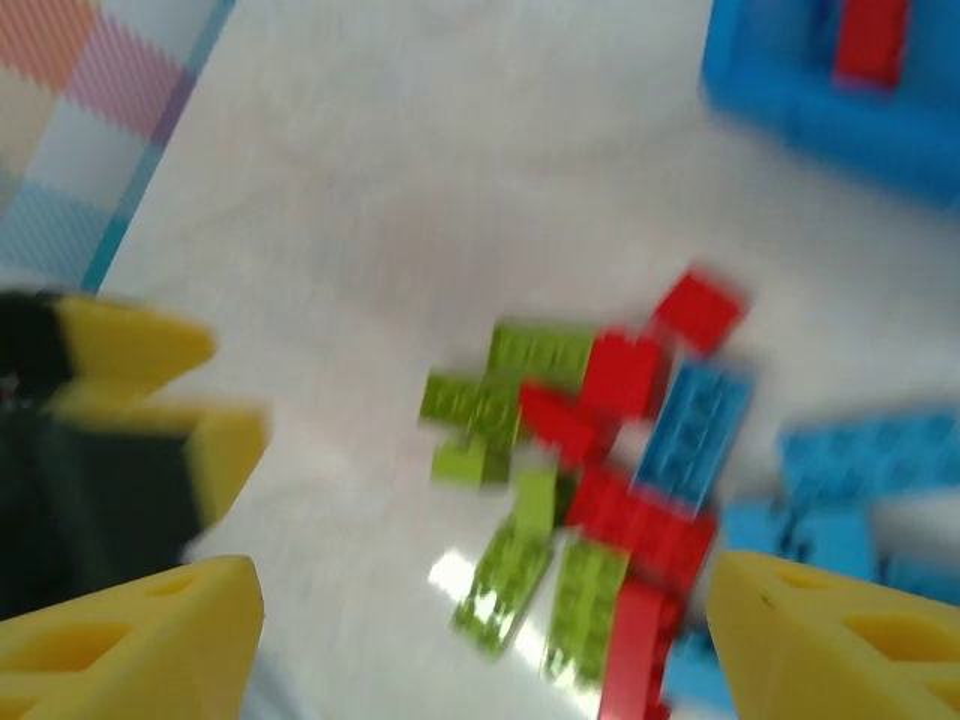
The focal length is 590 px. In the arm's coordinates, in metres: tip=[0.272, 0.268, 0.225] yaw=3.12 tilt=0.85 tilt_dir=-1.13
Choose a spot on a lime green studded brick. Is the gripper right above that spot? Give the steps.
Lime green studded brick: at (512, 569)
Where the gripper would land: (684, 548)
Error right in the image ≈ -0.089 m
Error up in the image ≈ -0.011 m
Image right, in the arm's axes = (cos(yaw), sin(yaw)) = (cos(3.12), sin(3.12)) = (-1.000, 0.022)
Image up, in the arm's axes = (-sin(yaw), cos(yaw)) = (-0.022, -1.000)
Move = error right · image right + error up · image up = -0.089 · (-1.000, 0.022) + (-0.011) · (-0.022, -1.000) = (0.089, 0.009) m
Target = tip + move = (0.272, 0.268) + (0.089, 0.009) = (0.361, 0.277) m
Length of the move = √(0.089² + 0.009²) = 0.089 m
Lined up (within 0.02 m)? 0.089 ≥ 0.02, so no
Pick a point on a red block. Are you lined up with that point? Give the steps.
Red block: at (627, 368)
Where the gripper would land: (684, 548)
Error right in the image ≈ -0.015 m
Error up in the image ≈ 0.081 m
Image right, in the arm's axes = (cos(yaw), sin(yaw)) = (cos(3.12), sin(3.12)) = (-1.000, 0.022)
Image up, in the arm's axes = (-sin(yaw), cos(yaw)) = (-0.022, -1.000)
Move = error right · image right + error up · image up = -0.015 · (-1.000, 0.022) + 0.081 · (-0.022, -1.000) = (0.013, -0.081) m
Target = tip + move = (0.272, 0.268) + (0.013, -0.081) = (0.285, 0.187) m
Length of the move = √(0.013² + (-0.081)²) = 0.082 m
Lined up (within 0.02 m)? 0.082 ≥ 0.02, so no
